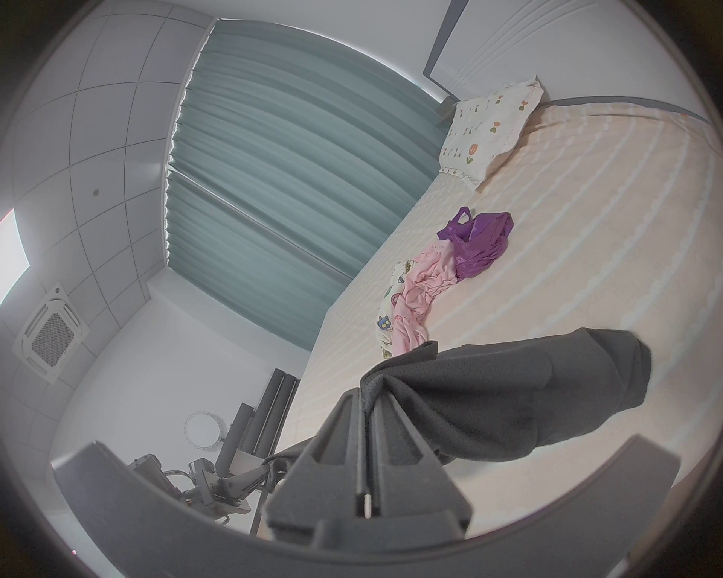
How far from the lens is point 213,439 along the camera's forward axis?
167.1 cm

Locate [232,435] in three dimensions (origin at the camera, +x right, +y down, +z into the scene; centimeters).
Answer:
(-151.3, 170.0, 167.4)

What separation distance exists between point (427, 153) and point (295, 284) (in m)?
1.851

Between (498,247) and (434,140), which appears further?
(434,140)

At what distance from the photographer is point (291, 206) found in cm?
162.5

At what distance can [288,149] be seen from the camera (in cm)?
131.9

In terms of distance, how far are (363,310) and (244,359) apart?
239.9 cm

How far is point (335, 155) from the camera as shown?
1336 mm

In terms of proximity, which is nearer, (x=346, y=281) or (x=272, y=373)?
(x=346, y=281)

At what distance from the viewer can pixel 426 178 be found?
4.488ft

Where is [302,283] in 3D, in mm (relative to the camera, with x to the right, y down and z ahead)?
(-668, -69, 2162)

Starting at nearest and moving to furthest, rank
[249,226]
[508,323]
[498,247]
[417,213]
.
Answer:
1. [508,323]
2. [498,247]
3. [417,213]
4. [249,226]

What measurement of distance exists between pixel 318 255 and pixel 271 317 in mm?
1327

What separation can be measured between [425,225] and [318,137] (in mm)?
1165

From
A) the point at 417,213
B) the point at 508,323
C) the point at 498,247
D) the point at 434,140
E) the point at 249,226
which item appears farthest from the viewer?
the point at 249,226

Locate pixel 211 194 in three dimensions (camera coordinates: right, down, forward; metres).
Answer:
(-1.545, -0.983, 1.572)

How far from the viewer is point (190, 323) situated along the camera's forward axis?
2224 millimetres

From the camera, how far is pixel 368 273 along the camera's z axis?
1318mm

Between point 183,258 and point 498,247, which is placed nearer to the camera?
point 498,247

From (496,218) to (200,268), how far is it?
3.118 m

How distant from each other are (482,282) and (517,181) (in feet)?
1.031

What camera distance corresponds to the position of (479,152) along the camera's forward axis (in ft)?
1.643

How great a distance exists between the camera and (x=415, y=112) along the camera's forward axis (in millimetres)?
1085
